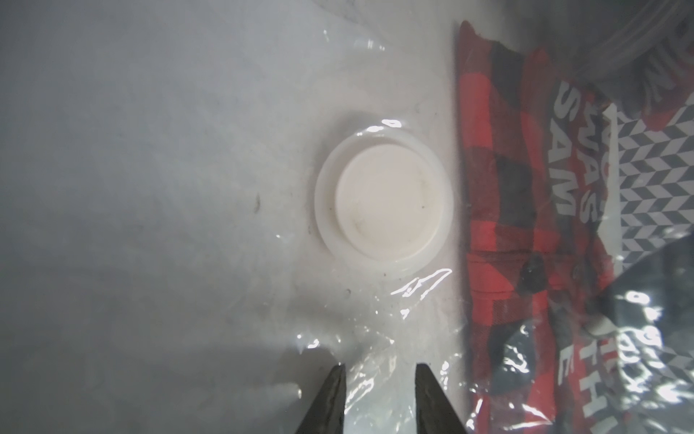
how far apart the point at 489,137 and the round white valve @ 383,204
(Unit: inches) Reply in plain English.
=> 3 inches
which one is more distant the point at 489,137 or the point at 383,199
Reply in plain English.
=> The point at 489,137 is farther.
How much extra distance from the camera does the point at 332,65 have compared with the point at 197,261? (Unit: inches) Reply in plain English.
=> About 1 inch further away.
Please report the distance between the lens and the point at 125,167. (Unit: inches) Reply in plain English.
=> That's 3 inches.
